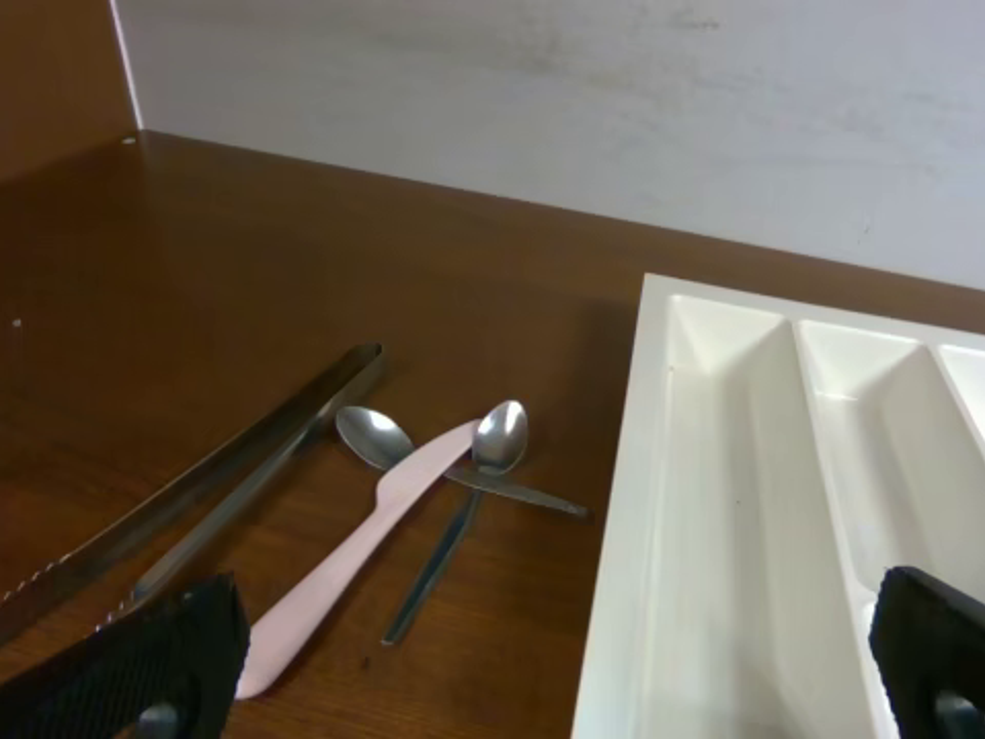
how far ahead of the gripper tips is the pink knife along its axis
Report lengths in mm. 111 mm
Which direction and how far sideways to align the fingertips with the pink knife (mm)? 106 mm left
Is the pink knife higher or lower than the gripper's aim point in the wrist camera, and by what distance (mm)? 125 mm down
